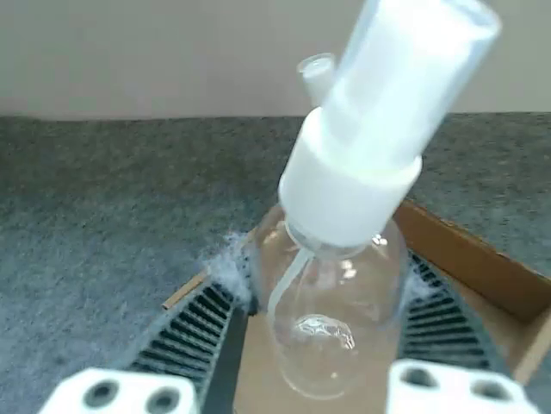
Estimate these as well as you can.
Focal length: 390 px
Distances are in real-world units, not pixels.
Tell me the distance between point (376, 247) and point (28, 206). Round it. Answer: ~36 cm
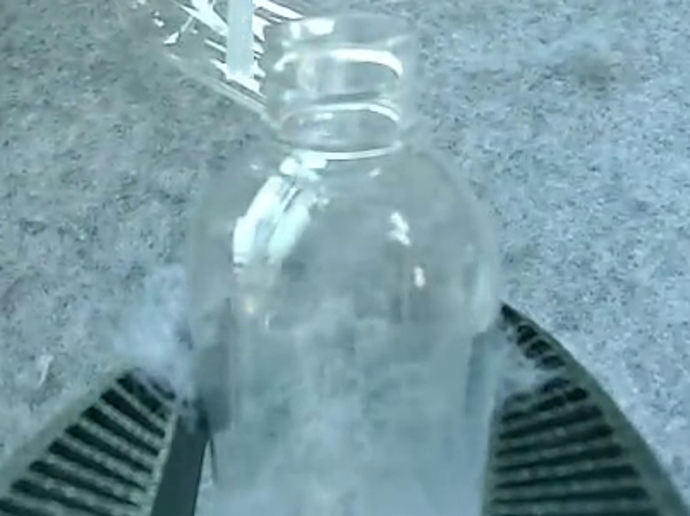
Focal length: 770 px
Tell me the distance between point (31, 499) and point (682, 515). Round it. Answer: ~7 cm
